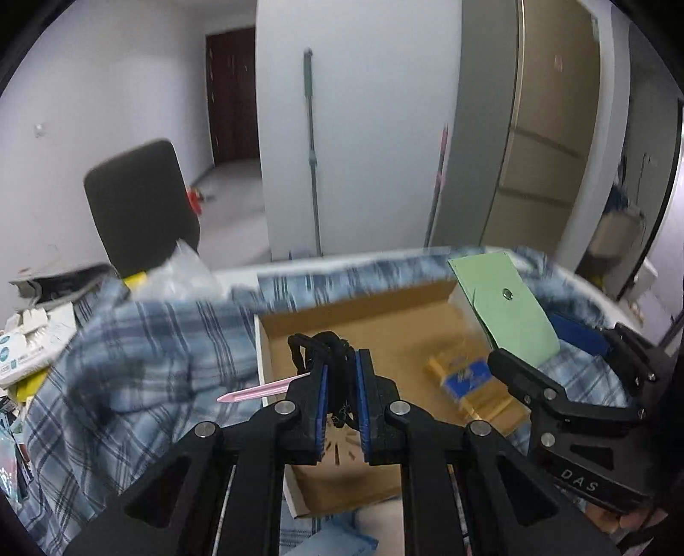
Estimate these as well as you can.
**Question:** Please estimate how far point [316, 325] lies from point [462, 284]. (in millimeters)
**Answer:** 161 mm

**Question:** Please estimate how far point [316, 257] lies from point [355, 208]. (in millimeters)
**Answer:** 369 mm

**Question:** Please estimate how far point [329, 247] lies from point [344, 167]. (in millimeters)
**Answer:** 466 mm

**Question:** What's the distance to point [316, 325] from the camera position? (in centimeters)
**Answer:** The camera is 27.4 cm from point [316, 325].

